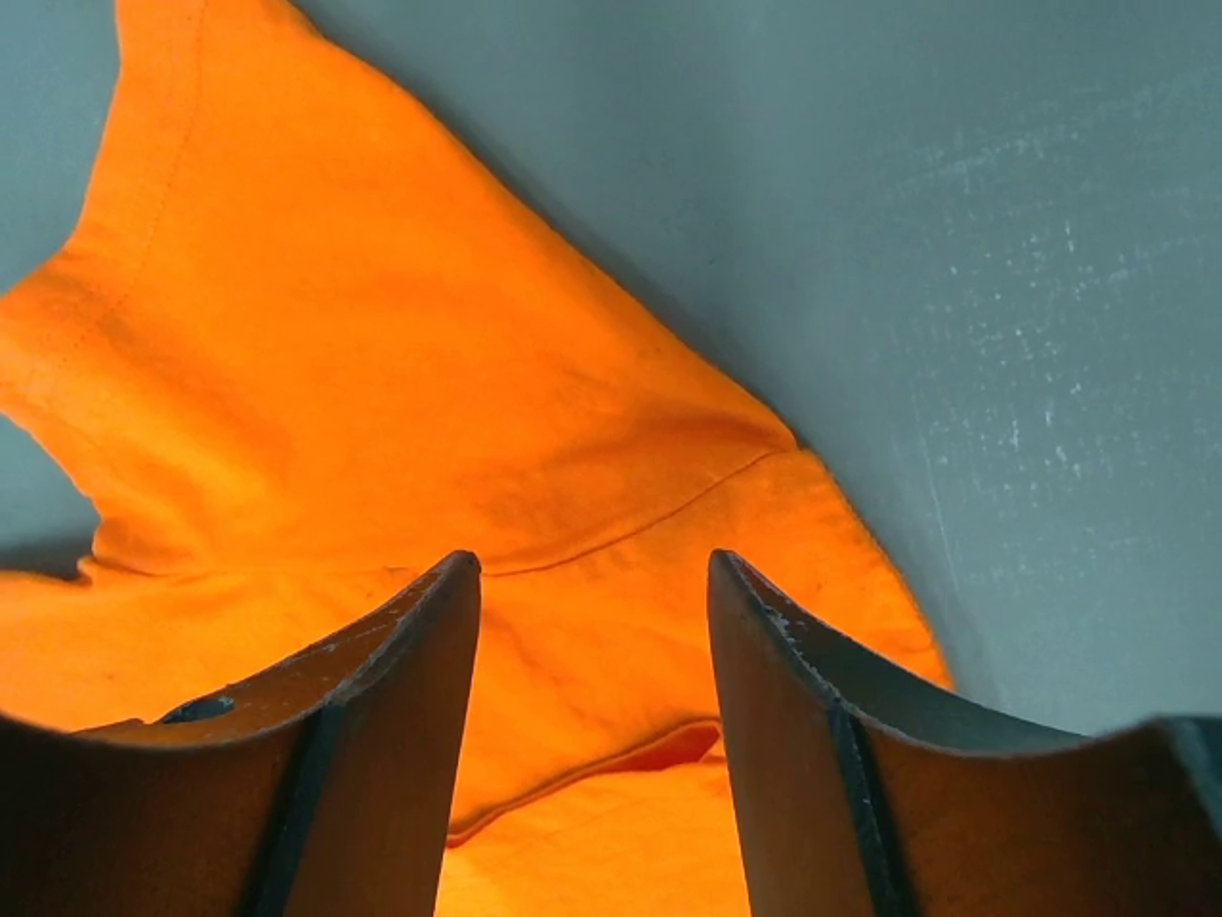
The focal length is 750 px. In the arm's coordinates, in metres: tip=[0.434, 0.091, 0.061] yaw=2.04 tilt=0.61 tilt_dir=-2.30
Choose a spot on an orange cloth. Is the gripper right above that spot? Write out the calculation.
Orange cloth: pixel (316, 363)
Where the gripper would land: (631, 504)
Error right in the picture ~ -0.084 m
Error up in the picture ~ 0.030 m
Picture right, in the arm's axes = (cos(yaw), sin(yaw)) = (cos(2.04), sin(2.04)) = (-0.452, 0.892)
Picture up, in the arm's axes = (-sin(yaw), cos(yaw)) = (-0.892, -0.452)
Move = error right * picture right + error up * picture up = -0.084 * (-0.452, 0.892) + 0.030 * (-0.892, -0.452) = (0.011, -0.088) m
Goal = tip + move = (0.434, 0.091) + (0.011, -0.088) = (0.445, 0.003) m
Distance to move = sqrt(0.011**2 + (-0.088)**2) = 0.089 m
Lined up (within 0.02 m)? 0.089 >= 0.02, so no
